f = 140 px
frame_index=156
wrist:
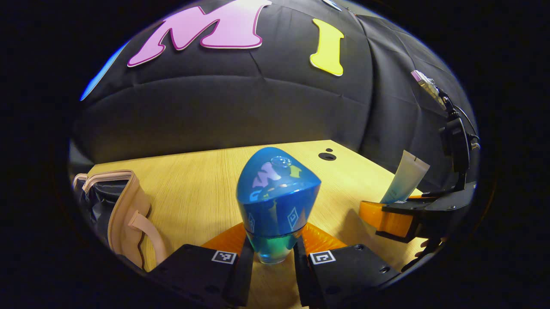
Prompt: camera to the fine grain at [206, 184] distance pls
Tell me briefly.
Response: Approximately 243 mm.

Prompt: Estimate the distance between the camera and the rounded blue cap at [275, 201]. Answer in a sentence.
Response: The depth is 52 mm.

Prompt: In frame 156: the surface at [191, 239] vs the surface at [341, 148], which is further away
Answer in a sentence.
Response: The surface at [341, 148] sits farther back.

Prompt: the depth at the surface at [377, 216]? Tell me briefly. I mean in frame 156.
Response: About 117 mm from the camera.

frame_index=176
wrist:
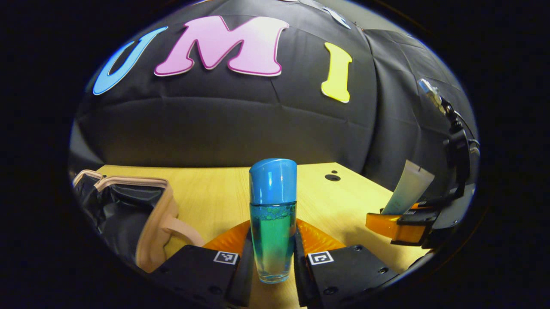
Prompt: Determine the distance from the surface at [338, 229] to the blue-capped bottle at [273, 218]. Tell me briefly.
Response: Around 184 mm, point to point.

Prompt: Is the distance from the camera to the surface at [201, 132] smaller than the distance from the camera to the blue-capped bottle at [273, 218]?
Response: nope

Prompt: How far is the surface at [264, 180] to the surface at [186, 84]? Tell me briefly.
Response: Around 345 mm.

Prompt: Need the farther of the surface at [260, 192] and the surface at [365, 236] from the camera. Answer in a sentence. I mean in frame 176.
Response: The surface at [365, 236] is deeper.

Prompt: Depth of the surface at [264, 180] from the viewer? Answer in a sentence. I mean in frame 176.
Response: Its depth is about 102 mm.

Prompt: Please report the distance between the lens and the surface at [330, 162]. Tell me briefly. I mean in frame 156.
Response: About 341 mm from the camera.

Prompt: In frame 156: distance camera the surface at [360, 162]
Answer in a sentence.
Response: That's 352 mm.

